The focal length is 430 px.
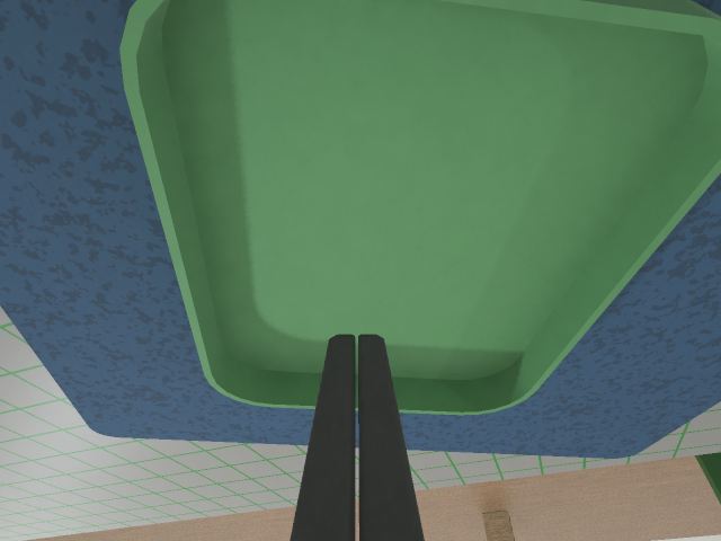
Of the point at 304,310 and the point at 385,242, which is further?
the point at 304,310

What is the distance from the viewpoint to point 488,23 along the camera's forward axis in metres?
0.118

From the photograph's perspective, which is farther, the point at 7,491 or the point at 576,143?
the point at 7,491

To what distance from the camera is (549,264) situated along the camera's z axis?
187 millimetres

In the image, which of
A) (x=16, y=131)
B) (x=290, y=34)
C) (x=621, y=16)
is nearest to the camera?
(x=621, y=16)

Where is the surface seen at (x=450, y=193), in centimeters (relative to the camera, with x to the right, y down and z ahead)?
(3.3, -2.8, 15.9)

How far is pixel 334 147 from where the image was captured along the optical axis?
145 mm

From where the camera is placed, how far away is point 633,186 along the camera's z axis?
15.8cm

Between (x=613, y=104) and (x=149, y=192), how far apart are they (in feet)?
0.527

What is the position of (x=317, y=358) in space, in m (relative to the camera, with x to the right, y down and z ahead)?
(-0.024, 0.049, 0.239)

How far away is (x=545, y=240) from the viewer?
17.7 cm

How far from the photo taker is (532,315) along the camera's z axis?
21.3 centimetres

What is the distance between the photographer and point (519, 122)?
5.47 inches

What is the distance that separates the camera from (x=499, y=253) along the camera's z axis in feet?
0.596

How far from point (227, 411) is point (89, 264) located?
145 mm

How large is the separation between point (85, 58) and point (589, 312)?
201 mm

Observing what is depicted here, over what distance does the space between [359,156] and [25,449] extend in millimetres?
368

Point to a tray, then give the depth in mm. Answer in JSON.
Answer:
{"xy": [416, 178], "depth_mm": 154}
